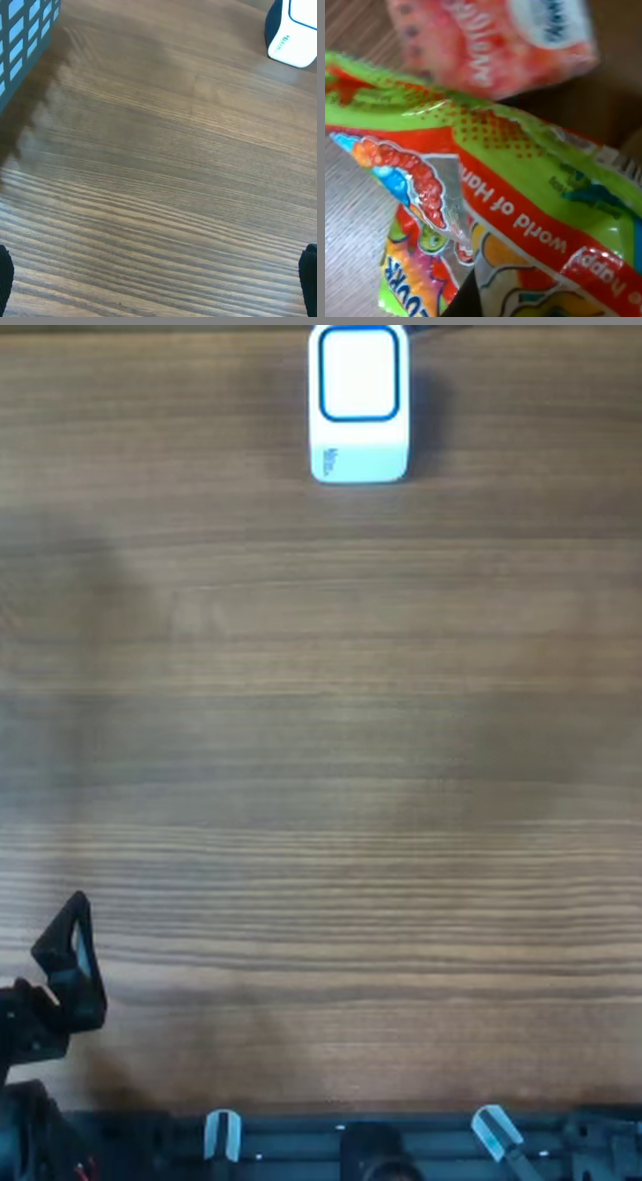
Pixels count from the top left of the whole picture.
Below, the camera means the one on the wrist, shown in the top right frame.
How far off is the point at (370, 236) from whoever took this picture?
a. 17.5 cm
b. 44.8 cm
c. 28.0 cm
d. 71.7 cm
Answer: a. 17.5 cm
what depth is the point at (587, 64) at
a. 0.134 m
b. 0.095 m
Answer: a. 0.134 m
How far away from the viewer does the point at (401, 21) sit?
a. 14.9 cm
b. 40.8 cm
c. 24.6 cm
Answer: a. 14.9 cm
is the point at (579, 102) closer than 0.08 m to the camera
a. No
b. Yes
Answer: a. No
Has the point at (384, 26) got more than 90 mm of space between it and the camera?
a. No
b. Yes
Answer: b. Yes
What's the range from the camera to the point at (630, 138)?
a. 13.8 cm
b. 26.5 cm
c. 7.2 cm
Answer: a. 13.8 cm
